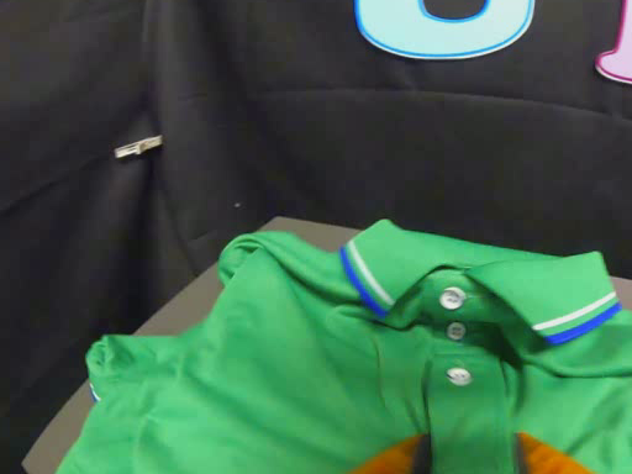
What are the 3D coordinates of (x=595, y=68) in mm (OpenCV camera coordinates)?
(390, -324, 467)

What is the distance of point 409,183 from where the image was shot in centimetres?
75.0

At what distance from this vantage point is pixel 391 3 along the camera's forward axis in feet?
1.886

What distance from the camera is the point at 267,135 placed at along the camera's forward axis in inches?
33.87

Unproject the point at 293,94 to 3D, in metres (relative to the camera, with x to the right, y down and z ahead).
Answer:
(-0.067, -0.321, 0.770)

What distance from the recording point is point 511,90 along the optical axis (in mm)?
560

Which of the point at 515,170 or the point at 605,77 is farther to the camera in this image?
the point at 515,170

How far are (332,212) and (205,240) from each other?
358 millimetres

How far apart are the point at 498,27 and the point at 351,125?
1.088 feet

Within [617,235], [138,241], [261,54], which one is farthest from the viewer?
[138,241]

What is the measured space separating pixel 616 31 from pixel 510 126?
26.3 centimetres

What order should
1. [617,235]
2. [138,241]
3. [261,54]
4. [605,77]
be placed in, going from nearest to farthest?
[605,77], [617,235], [261,54], [138,241]

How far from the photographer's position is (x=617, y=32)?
0.415 metres

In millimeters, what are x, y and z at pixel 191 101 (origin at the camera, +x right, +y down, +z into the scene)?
(-318, -355, 875)

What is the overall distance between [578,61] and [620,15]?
0.119 meters

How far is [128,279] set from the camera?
2.993 ft

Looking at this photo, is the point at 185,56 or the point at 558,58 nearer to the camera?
the point at 558,58

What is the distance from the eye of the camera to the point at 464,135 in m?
0.643

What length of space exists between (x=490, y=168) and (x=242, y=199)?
0.602m

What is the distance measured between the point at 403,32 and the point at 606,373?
0.658 m

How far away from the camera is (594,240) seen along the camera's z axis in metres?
0.609

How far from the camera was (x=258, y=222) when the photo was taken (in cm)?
102.9

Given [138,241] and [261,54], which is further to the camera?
[138,241]
